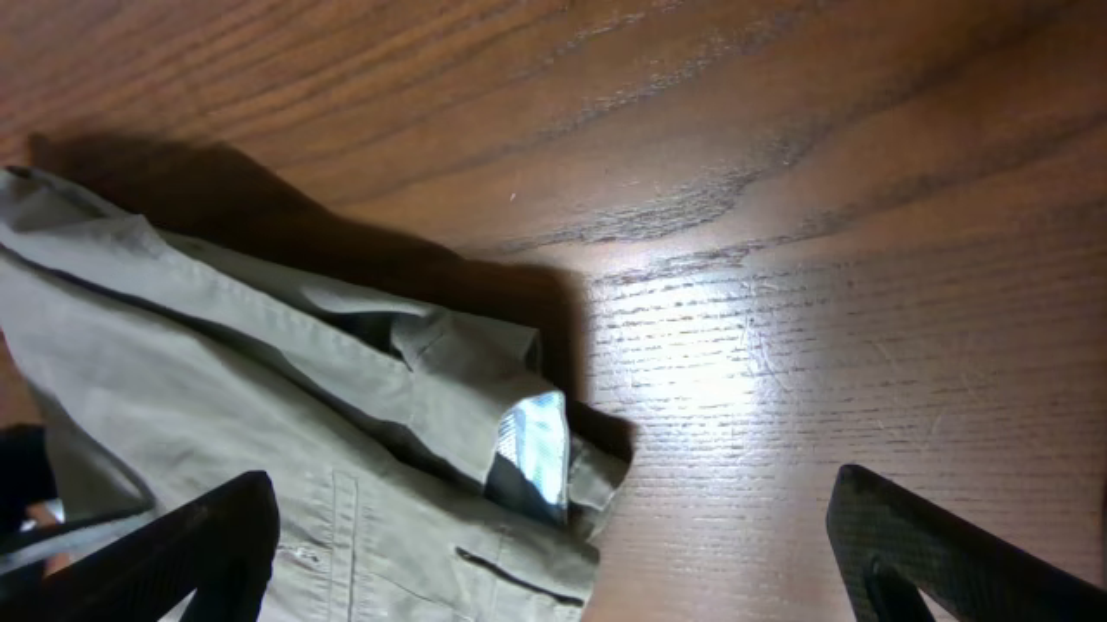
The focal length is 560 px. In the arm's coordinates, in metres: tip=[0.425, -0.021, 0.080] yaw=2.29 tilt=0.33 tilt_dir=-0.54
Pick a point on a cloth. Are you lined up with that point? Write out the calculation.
Cloth: at (217, 365)
Going straight down, the gripper lands at: (645, 278)
Gap right in the image ≈ -0.153 m
Gap up in the image ≈ -0.048 m
Image right, in the arm's axes = (cos(yaw), sin(yaw)) = (cos(2.29), sin(2.29)) = (-0.659, 0.752)
Image up, in the arm's axes = (-sin(yaw), cos(yaw)) = (-0.752, -0.659)
Move = gap right * image right + gap up * image up = -0.153 * (-0.659, 0.752) + (-0.048) * (-0.752, -0.659) = (0.137, -0.083) m
Target = tip + move = (0.425, -0.021) + (0.137, -0.083) = (0.562, -0.104) m
Length of the move = sqrt(0.137^2 + (-0.083)^2) = 0.160 m
Lined up (within 0.02 m)? 0.160 >= 0.02, so no
